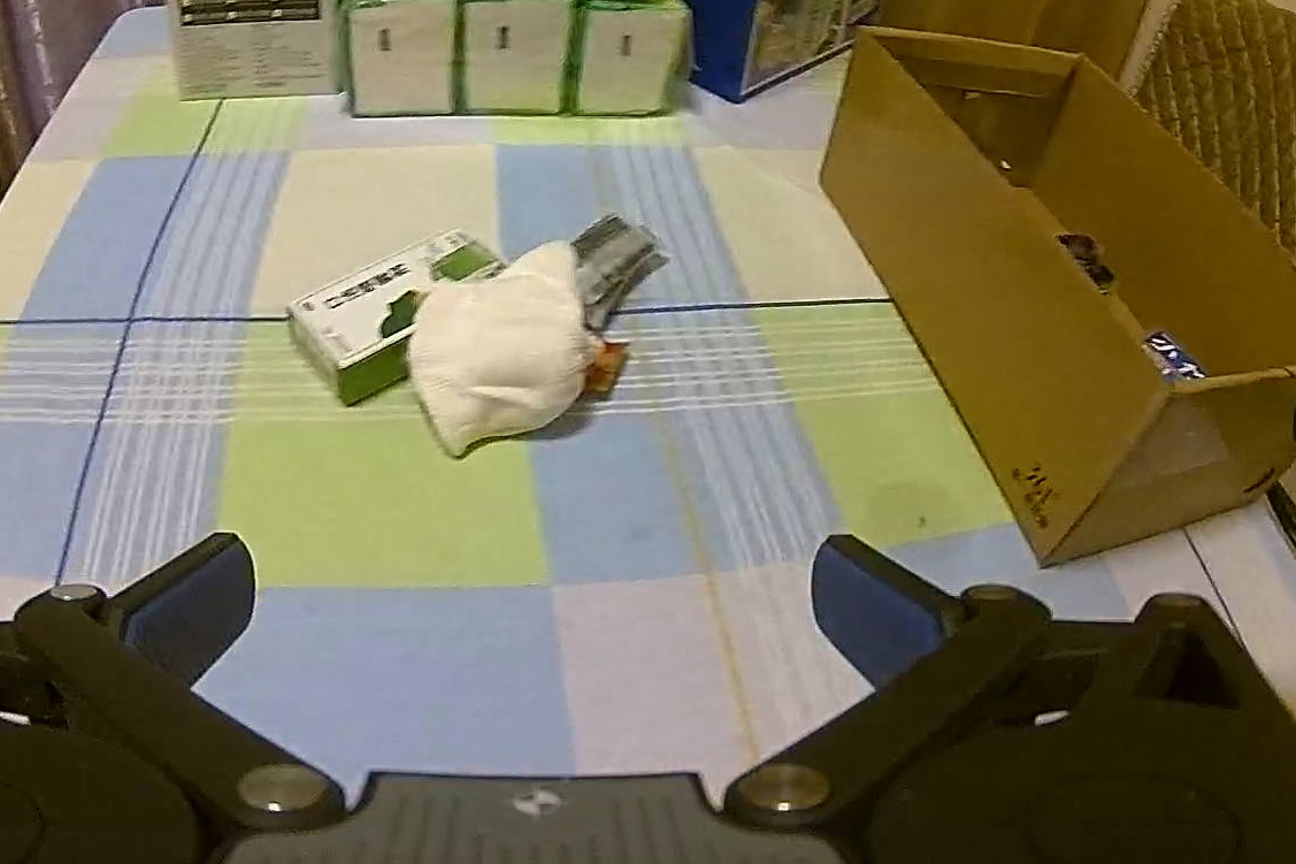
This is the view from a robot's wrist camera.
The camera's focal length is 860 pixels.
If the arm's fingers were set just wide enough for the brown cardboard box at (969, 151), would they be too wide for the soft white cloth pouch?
yes
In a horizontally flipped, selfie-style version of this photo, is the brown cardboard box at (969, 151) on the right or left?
left
